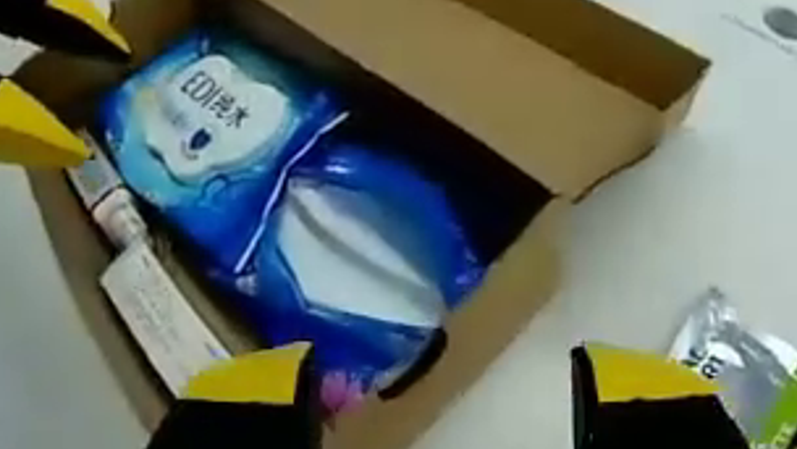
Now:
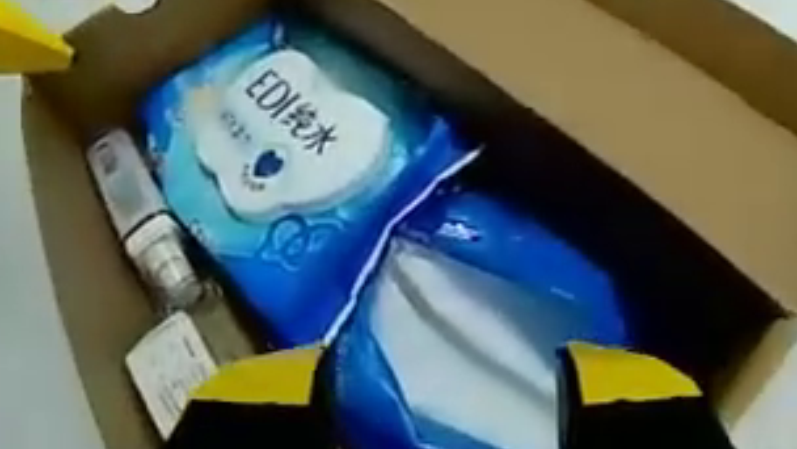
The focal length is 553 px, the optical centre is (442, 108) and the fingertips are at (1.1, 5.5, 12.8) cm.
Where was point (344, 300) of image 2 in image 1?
[257, 225]
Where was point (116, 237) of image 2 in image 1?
[84, 209]
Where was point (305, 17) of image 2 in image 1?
[224, 28]
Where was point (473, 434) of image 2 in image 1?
[349, 309]
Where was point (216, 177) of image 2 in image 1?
[161, 155]
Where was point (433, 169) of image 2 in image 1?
[316, 127]
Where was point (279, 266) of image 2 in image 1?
[210, 210]
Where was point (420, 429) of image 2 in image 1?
[309, 303]
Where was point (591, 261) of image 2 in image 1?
[429, 179]
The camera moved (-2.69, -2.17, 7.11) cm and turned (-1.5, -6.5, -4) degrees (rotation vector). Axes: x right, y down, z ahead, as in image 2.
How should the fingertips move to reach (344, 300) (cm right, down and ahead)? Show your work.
Match in image 1: (257, 225)
Lens distortion: small
Without the rotation = (257, 225) rotated by (1.5, 6.5, 4) degrees = (318, 196)
Disparity in y = 196 − 300 = -104 px
Pixels from centre = 196 − 108 = 88 px
Depth = (focal length × move down − pixels from centre × move ahead) / disparity = (553 × (-2.17) − 88 × 7.11) / (-104) = (-1200.01 − 625.68) / (-104) = -1825.69 / (-104) = 17.6 cm
Right of the camera ≈ -3.3 cm
Down from the camera ≈ 6.4 cm
Offset = (right, down, depth) − fingertips = (-3.3, 6.4, 17.6) − (1.1, 5.5, 12.8) = (-4.4, 0.9, 4.8) cm
Would closing now pinch that exact spot? no
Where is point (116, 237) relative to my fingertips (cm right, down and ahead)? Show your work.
Match in image 1: (84, 209)
Lens distortion: noticeable, but triangulation still works here
Without the rotation = (84, 209) rotated by (1.5, 6.5, 4) degrees = (163, 167)
Disparity in y = 167 − 237 = -70 px
Pixels from centre = 167 − 108 = 59 px
Depth = (focal length × move down − pixels from centre × move ahead) / disparity = (553 × (-2.17) − 59 × 7.11) / (-70) = (-1200.01 − 419.49) / (-70) = -1619.5 / (-70) = 23.1 cm
Right of the camera ≈ -15.9 cm
Down from the camera ≈ 6.3 cm
Offset = (right, down, depth) − fingertips = (-15.9, 6.3, 23.1) − (1.1, 5.5, 12.8) = (-17.0, 0.8, 10.3) cm
Would closing now pinch that exact spot? no
